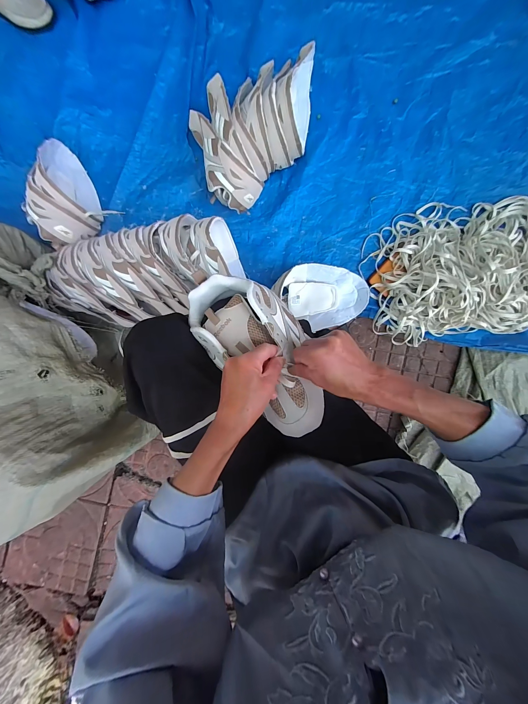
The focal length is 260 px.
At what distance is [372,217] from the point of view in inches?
26.25

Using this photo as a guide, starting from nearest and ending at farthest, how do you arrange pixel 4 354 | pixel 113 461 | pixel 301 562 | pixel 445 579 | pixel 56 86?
pixel 445 579
pixel 301 562
pixel 4 354
pixel 113 461
pixel 56 86

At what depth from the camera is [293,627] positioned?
215 mm

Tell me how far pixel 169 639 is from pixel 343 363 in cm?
29.4

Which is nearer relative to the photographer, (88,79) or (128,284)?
(128,284)

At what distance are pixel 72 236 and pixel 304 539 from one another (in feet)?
2.62

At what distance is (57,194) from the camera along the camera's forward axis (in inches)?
22.83

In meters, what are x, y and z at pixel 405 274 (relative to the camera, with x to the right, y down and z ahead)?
(0.353, -0.194, 0.640)

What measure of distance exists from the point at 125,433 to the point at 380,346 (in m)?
0.69

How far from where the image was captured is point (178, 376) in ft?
1.09

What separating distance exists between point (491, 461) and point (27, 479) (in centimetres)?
70.6

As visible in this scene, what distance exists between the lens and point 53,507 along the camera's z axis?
1.672 ft

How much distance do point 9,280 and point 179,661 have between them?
67.9cm

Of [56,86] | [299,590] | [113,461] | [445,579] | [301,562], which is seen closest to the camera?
[445,579]

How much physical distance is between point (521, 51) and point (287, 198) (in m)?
0.63

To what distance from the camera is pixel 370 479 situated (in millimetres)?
334

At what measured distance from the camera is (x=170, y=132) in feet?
2.28

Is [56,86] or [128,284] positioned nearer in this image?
[128,284]

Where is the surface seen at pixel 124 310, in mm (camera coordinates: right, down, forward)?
(-354, -105, 652)

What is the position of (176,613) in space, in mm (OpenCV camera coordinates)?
(-79, 235, 231)

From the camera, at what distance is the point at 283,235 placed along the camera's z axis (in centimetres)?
68.6

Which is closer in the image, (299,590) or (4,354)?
(299,590)

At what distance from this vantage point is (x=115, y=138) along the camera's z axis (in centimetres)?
72.4
